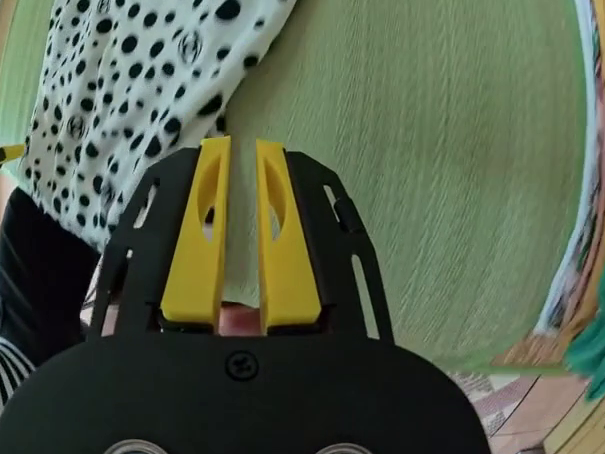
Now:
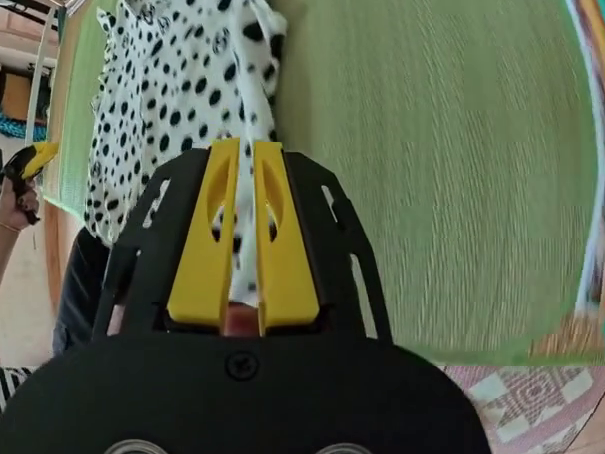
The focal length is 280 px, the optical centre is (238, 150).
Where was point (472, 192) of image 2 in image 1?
[464, 208]
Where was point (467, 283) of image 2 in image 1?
[444, 293]
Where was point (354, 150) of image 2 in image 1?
[349, 145]
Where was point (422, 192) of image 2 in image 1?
[415, 201]
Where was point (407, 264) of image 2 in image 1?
[389, 270]
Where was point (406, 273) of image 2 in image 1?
[387, 279]
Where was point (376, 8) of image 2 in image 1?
out of view
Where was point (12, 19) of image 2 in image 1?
out of view
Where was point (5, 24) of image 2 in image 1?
out of view
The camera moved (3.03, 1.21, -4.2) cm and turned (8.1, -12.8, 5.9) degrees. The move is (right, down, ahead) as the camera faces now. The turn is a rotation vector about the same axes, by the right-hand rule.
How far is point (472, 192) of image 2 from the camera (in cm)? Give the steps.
Same point in image 1: (464, 208)
Lens distortion: too large to triangulate
Estimated depth ≈ 15.3 cm
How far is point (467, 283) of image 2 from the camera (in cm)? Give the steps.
Same point in image 1: (444, 293)
Lens distortion: too large to triangulate
Estimated depth ≈ 14.5 cm
